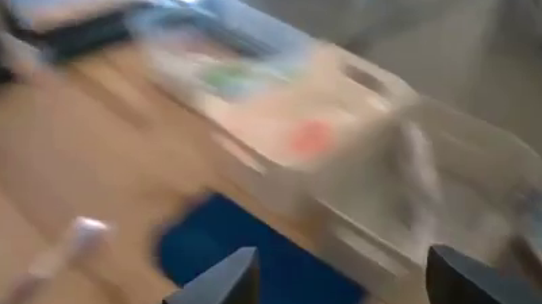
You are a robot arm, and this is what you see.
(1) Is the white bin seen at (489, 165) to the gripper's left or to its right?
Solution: Right
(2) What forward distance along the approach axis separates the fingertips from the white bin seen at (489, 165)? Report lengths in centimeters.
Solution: 34.0 centimeters
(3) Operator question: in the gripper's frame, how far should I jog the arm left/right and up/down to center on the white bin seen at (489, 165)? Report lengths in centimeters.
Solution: 17.3 centimeters to the right / 7.7 centimeters down
